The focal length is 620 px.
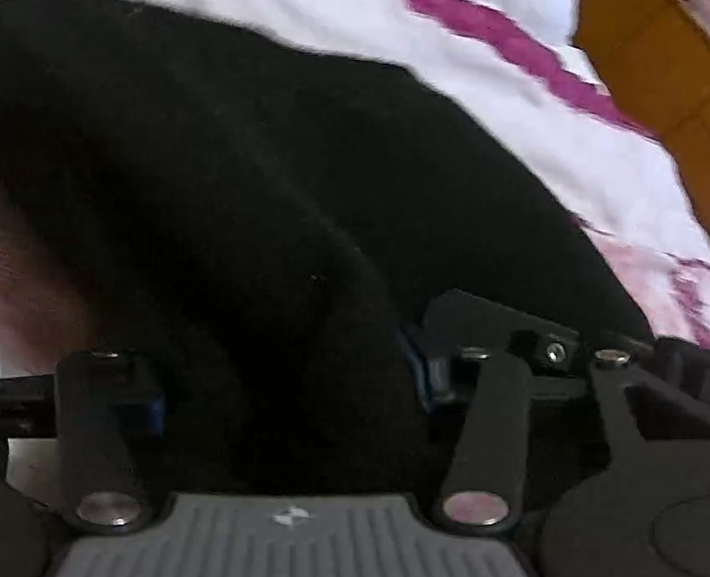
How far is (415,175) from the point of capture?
179 millimetres

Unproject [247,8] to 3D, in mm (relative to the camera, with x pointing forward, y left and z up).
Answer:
(316, 59, 154)

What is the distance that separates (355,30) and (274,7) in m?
0.068

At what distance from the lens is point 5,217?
6.73 inches

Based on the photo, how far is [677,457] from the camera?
7.0 centimetres

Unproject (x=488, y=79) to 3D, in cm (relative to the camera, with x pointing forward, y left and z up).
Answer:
(50.3, -11.7, 17.5)

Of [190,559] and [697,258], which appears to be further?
[697,258]

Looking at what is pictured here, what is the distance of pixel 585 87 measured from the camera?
33.47 inches

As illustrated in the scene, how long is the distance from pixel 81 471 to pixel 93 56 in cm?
10.9

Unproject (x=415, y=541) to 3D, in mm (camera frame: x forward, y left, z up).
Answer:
(61, -7, -27)

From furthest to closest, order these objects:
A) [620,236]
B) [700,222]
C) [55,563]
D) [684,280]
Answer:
[700,222], [684,280], [620,236], [55,563]

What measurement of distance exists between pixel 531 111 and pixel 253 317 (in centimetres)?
48.2

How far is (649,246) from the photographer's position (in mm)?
594

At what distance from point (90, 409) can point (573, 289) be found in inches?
5.52

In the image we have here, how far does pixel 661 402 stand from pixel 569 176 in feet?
1.517

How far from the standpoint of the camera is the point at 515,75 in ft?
1.766

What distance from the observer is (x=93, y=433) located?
0.077 meters

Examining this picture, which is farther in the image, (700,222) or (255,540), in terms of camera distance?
(700,222)

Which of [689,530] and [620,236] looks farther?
[620,236]

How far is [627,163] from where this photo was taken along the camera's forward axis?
702 mm

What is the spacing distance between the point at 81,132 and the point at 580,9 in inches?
90.98

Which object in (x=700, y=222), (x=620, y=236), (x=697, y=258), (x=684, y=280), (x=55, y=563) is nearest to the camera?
(x=55, y=563)

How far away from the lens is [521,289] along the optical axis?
17.7cm
